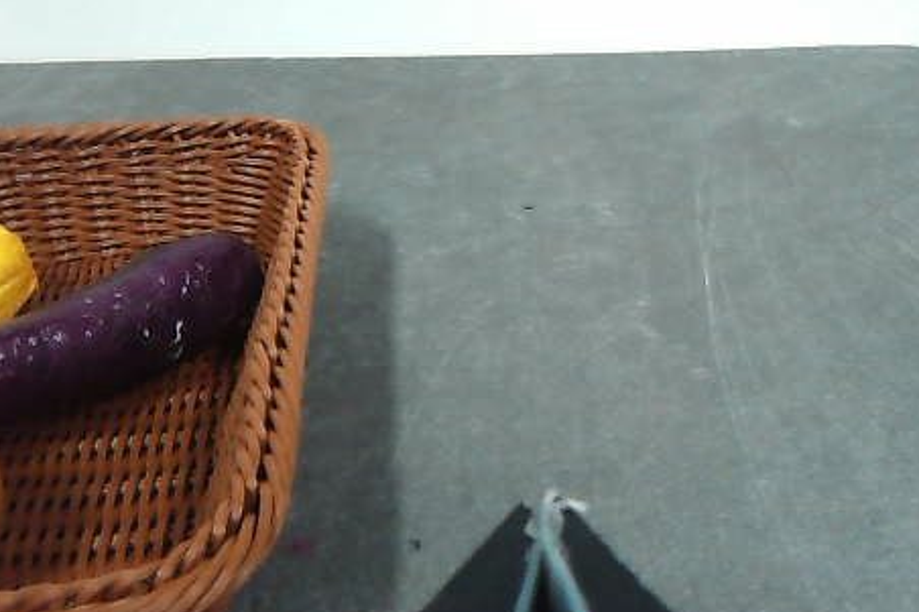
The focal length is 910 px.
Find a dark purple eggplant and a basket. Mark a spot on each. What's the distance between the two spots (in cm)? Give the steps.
Dark purple eggplant: pixel (186, 297), depth: about 31.7 cm
Basket: pixel (151, 493), depth: about 29.0 cm
Offset across the image: about 6.3 cm
Depth offset = 31.7 - 29.0 = 2.7 cm
Straight-line distance = sqrt(offset across the image^2 + depth offset^2) = sqrt(6.3^2 + 2.7^2) = 6.9 cm
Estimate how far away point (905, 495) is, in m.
0.312
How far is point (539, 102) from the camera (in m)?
0.633
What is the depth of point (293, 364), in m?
0.258
